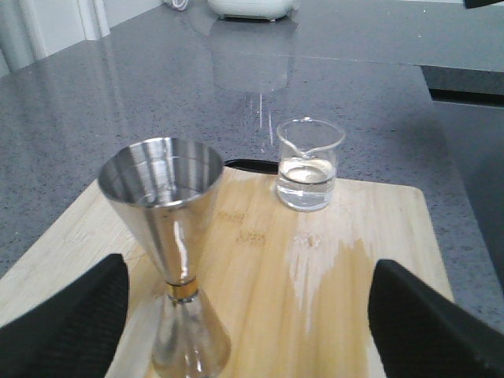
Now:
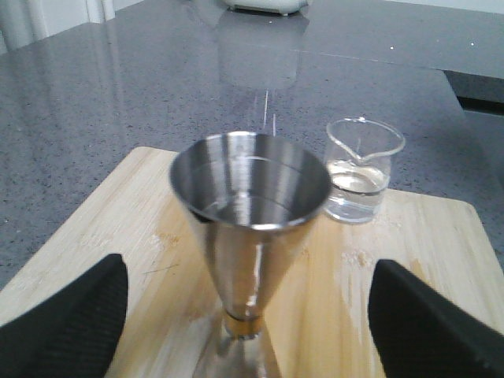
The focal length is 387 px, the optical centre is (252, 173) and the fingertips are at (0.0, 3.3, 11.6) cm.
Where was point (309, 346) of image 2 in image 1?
[255, 314]
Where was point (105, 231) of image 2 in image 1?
[88, 228]
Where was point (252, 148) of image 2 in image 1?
[169, 150]
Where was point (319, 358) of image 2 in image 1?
[263, 322]
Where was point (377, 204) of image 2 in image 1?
[327, 192]
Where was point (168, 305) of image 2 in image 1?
[138, 286]
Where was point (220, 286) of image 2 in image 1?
[153, 258]
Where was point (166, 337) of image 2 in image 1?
[135, 311]
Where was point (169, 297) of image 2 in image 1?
[139, 280]
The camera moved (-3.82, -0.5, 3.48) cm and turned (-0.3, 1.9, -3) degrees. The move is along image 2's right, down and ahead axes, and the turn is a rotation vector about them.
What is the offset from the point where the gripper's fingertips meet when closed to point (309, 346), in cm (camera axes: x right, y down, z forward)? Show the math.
In image 1: (255, 314)
Lens distortion: small
With the camera's turn undone = (255, 314) rotated by (0.3, -1.9, 3) degrees = (235, 311)
Parallax in x = 235 - 309 = -74 px
Pixels from centre = 235 - 252 = -17 px
Depth = (focal length * move right - pixels from centre * move ahead) / parallax = (387 * (-3.82) - (-17) * 3.48) / (-74) = (-1478.34 - (-59.16)) / (-74) = -1419.18 / (-74) = 19.2 cm
Right of the camera = (x - centre x) * depth / focal length = (309 - 252) * 19.2 / 387 = 2.8 cm
Down from the camera = (y - centre y) * depth / focal length = (346 - 173) * 19.2 / 387 = 8.6 cm
Offset = (right, down, depth) - fingertips = (2.8, 8.6, 19.2) - (0.0, 3.3, 11.6) = (2.8, 5.3, 7.6) cm
Would the fingertips close on that exact spot? no
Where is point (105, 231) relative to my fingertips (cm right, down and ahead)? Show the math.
In image 1: (88, 228)
Lens distortion: small
With the camera's turn undone = (88, 228) rotated by (0.3, -1.9, 3) degrees = (70, 218)
Parallax in x = 70 - 105 = -35 px
Pixels from centre = 70 - 252 = -182 px
Depth = (focal length * move right - pixels from centre * move ahead) / parallax = (387 * (-3.82) - (-182) * 3.48) / (-35) = (-1478.34 - (-633.36)) / (-35) = -844.98 / (-35) = 24.1 cm
Right of the camera = (x - centre x) * depth / focal length = (105 - 252) * 24.1 / 387 = -9.2 cm
Down from the camera = (y - centre y) * depth / focal length = (231 - 173) * 24.1 / 387 = 3.6 cm
Offset = (right, down, depth) - fingertips = (-9.2, 3.6, 24.1) - (0.0, 3.3, 11.6) = (-9.2, 0.3, 12.5) cm
Would the fingertips close on that exact spot? no
